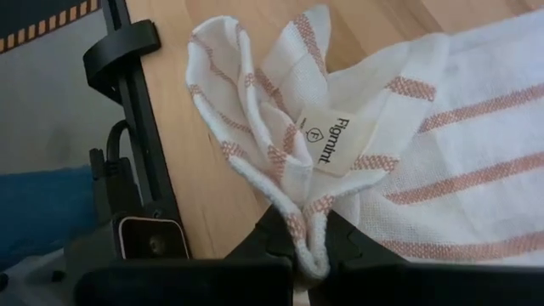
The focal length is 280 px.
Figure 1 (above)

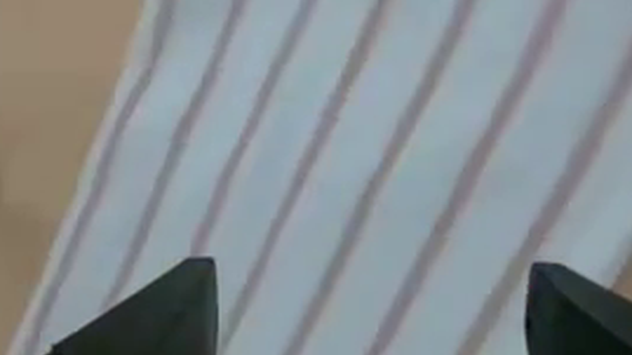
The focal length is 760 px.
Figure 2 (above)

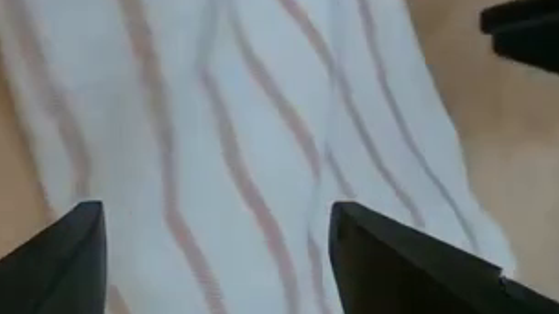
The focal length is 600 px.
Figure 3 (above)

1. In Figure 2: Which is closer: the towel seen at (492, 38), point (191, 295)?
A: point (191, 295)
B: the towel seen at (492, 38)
A
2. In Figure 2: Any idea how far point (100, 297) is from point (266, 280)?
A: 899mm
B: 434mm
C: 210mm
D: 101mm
D
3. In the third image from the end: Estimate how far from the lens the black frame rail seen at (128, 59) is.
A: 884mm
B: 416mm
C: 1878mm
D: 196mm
D
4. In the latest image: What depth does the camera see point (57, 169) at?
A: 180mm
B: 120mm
A
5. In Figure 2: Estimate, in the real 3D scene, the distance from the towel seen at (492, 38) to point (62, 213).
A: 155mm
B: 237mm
B
